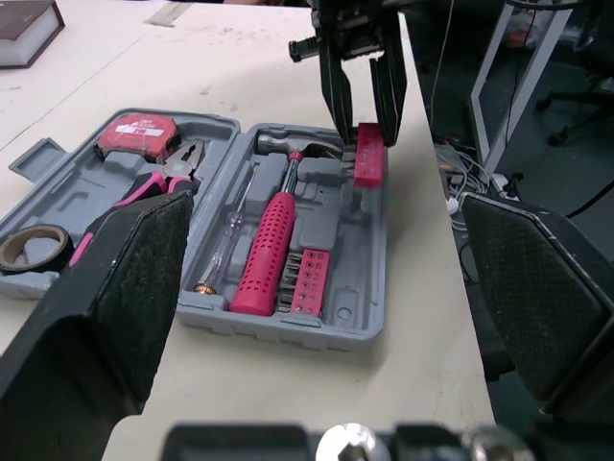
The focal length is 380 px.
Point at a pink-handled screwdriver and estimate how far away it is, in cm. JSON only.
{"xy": [254, 298], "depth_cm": 21.1}
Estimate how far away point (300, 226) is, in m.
0.260
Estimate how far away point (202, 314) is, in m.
0.202
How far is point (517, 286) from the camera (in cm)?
7.5
